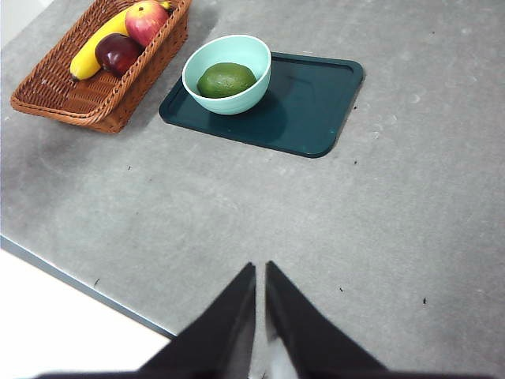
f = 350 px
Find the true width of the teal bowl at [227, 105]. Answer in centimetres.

About 12.2 centimetres across.

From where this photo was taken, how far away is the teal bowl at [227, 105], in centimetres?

Somewhere near 44.9 centimetres.

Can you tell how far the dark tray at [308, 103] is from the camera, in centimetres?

Maybe 47.6 centimetres.

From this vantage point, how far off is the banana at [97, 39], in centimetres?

About 57.2 centimetres.

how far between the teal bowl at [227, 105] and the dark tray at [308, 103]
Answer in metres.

Roughly 0.109 metres.

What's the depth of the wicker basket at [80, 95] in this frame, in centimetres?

Roughly 58.4 centimetres.

